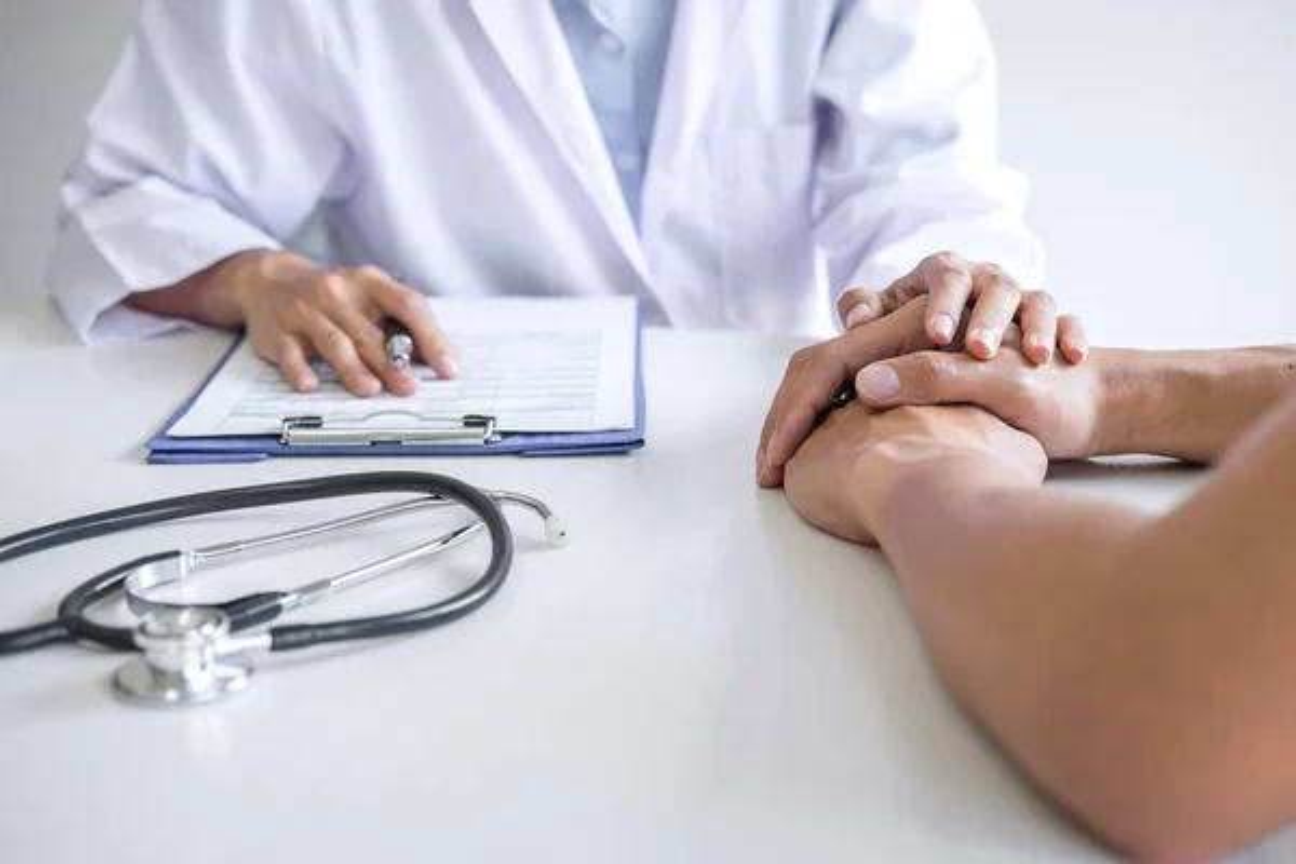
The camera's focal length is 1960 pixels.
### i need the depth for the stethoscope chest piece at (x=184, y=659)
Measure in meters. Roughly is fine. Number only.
0.68

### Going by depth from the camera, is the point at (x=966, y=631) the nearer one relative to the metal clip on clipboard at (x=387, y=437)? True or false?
True

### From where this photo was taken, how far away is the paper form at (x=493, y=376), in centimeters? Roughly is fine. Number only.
96

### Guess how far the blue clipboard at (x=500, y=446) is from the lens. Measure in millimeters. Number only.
882

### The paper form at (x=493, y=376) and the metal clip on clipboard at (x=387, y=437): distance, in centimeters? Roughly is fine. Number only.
9

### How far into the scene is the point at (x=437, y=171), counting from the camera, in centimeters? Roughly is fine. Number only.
118

